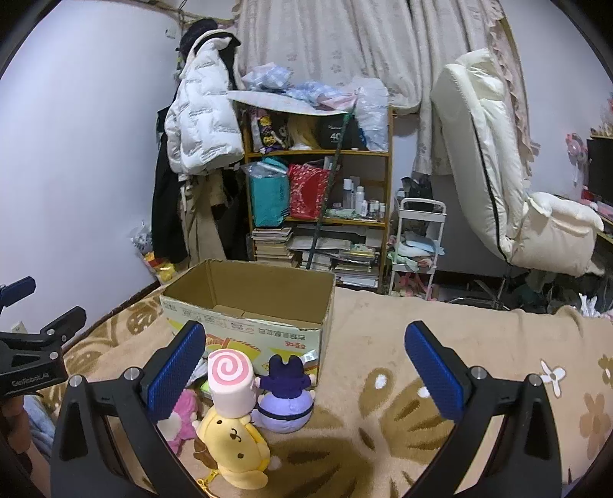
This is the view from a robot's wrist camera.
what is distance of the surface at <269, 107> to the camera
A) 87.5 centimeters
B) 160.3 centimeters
A)
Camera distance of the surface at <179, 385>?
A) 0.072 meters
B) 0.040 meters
A)
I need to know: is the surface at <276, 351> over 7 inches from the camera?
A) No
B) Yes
B)
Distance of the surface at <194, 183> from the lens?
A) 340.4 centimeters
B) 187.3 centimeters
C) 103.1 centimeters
C)
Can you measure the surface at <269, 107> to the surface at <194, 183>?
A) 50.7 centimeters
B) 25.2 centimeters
A)
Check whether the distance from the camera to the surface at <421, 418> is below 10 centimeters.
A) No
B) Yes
A)
